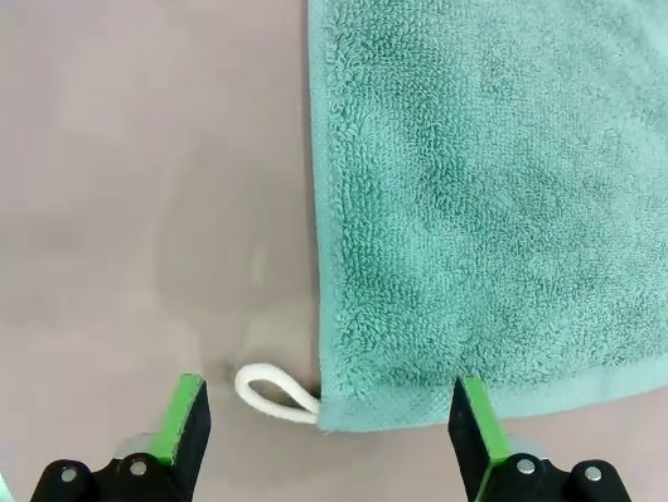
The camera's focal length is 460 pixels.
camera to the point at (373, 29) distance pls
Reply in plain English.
Maybe 12.6 cm.
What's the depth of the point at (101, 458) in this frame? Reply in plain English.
The point at (101, 458) sits about 15.9 cm away.
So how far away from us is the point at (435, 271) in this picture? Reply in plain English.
That's 14.6 cm.
